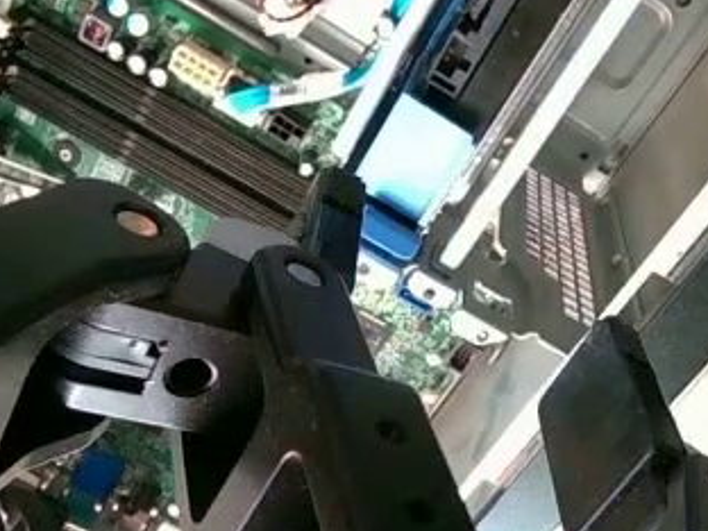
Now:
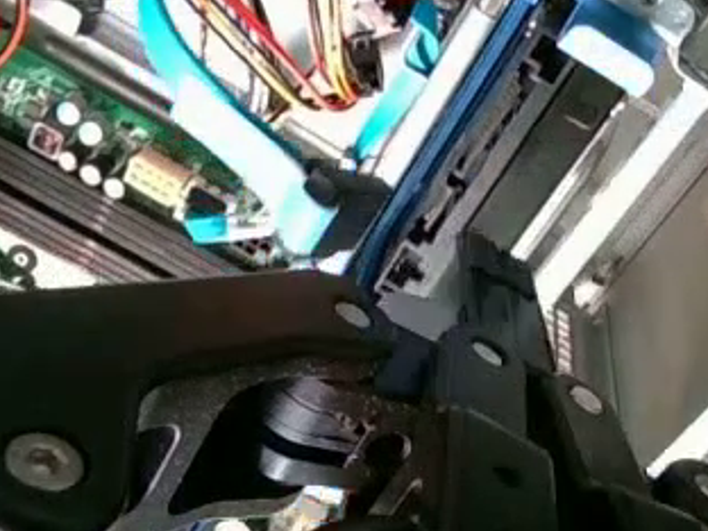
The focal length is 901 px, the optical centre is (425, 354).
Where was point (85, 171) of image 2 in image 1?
[131, 61]
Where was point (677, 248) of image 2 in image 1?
[679, 122]
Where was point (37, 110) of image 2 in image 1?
[87, 5]
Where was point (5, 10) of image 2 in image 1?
out of view
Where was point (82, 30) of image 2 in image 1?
out of view
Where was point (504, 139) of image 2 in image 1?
out of view
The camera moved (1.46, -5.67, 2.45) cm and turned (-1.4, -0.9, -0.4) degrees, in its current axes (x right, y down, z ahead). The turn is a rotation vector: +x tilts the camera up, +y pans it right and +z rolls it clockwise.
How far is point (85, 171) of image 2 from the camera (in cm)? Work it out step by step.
In image 1: (131, 61)
Lens distortion: small
Without the rotation = (131, 61) rotated by (1.4, 0.9, 0.4) degrees = (146, 36)
Shift in y = 36 − 171 = -135 px
Pixels from centre = 36 − 354 = -318 px
Depth = (focal length × move down − pixels from centre × move ahead) ÷ shift = (901 × (-5.67) − (-318) × 2.45) ÷ (-135) = (-5108.67 − (-779.1)) ÷ (-135) = -4329.57 ÷ (-135) = 32.1 cm
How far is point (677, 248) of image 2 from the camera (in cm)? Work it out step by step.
In image 1: (679, 122)
Lens distortion: small
Without the rotation = (679, 122) rotated by (1.4, 0.9, 0.4) degrees = (698, 99)
Shift in y = 99 − 248 = -149 px
Pixels from centre = 99 − 354 = -255 px
Depth = (focal length × move down − pixels from centre × move ahead) ÷ shift = (901 × (-5.67) − (-255) × 2.45) ÷ (-149) = (-5108.67 − (-624.75)) ÷ (-149) = -4483.92 ÷ (-149) = 30.1 cm
